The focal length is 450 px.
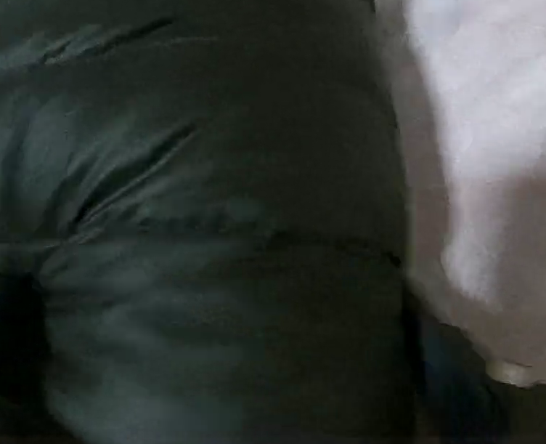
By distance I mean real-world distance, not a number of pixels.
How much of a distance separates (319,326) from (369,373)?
0.015 meters

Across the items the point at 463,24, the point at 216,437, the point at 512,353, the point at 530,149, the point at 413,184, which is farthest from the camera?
the point at 463,24

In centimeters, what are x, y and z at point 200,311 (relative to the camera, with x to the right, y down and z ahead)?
(-1.3, 1.7, 8.2)

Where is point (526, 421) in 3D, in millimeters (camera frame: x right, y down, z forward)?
(43, 34, 61)

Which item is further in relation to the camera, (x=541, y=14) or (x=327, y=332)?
(x=541, y=14)

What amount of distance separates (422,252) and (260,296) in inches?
3.07

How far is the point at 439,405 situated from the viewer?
0.267ft

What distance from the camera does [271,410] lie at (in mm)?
75

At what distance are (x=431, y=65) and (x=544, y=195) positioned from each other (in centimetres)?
8.0

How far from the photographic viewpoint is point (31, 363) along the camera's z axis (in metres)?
0.089

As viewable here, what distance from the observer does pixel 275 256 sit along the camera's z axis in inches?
3.38

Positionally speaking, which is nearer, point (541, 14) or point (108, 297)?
point (108, 297)

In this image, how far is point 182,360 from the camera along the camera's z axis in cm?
7.9

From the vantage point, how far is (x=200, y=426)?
0.245 ft

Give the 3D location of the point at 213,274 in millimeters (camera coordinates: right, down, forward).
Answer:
(-11, 10, 84)

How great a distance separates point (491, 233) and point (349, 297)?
6.8cm

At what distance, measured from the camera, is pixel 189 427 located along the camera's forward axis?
0.075 meters

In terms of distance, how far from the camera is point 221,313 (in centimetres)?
8.1

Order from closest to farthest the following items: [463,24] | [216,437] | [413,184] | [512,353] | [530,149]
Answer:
[216,437], [512,353], [530,149], [413,184], [463,24]

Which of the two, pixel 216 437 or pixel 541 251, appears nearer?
pixel 216 437

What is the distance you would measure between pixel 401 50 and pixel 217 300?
6.25 inches

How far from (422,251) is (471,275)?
19 mm

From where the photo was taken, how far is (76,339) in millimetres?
88
